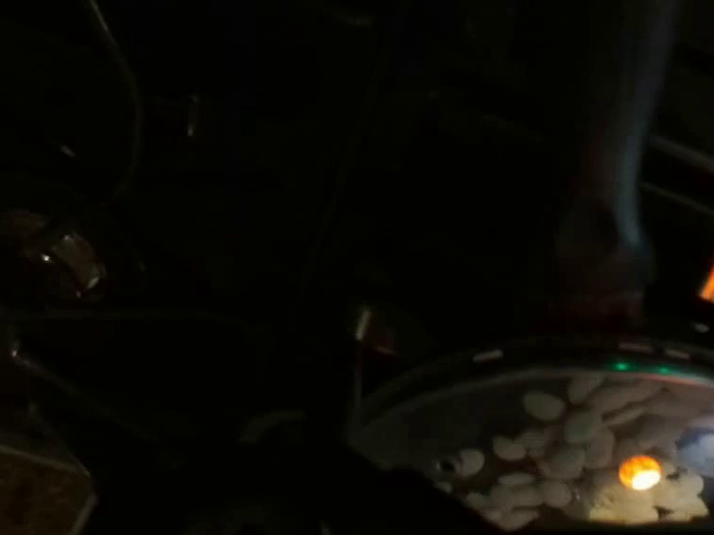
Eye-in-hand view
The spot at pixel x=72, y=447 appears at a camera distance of 354 millimeters.
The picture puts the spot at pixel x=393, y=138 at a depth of 223 millimeters.
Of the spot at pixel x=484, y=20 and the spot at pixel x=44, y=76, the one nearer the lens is the spot at pixel x=484, y=20.
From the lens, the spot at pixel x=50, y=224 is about 280 millimeters away.
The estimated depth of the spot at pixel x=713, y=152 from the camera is 211 millimeters.
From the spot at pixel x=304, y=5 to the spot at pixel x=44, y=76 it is 97 millimeters.
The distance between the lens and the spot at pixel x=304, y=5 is 199 millimeters.
